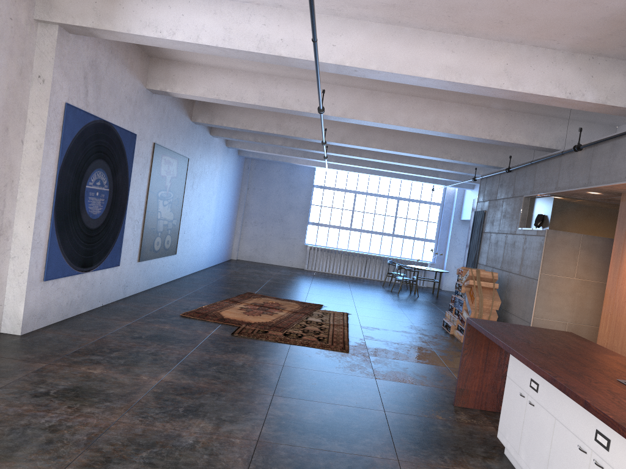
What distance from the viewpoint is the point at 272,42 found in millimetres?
5865

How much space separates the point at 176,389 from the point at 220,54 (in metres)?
3.70

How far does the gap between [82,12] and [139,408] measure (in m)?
4.24

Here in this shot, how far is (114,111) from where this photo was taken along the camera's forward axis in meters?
7.68

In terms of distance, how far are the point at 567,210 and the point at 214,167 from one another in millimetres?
9047

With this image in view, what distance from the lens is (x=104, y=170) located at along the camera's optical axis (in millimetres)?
7592

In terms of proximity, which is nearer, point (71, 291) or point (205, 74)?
point (71, 291)

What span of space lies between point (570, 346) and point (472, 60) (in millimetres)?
3160

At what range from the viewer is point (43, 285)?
641 cm

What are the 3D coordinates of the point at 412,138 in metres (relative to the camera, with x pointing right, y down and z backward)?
(1.65, -2.32, -11.61)

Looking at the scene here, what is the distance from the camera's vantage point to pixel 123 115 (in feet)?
26.3

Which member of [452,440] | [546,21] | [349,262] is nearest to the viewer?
[452,440]

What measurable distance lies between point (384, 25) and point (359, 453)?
4351mm

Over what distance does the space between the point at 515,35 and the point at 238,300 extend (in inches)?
267

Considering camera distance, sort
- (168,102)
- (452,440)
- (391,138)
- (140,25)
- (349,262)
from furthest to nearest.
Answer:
(349,262) → (391,138) → (168,102) → (140,25) → (452,440)

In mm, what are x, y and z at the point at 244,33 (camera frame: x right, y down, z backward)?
(-996, -2301, -5857)

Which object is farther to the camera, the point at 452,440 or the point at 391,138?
the point at 391,138

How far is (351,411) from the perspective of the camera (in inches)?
204

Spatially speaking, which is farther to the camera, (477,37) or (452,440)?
(477,37)

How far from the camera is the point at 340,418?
16.2 feet

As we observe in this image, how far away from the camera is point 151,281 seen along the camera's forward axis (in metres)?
10.5

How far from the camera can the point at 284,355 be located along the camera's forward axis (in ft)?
22.6

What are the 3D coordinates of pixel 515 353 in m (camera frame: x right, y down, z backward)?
(1.42, 0.85, -4.27)
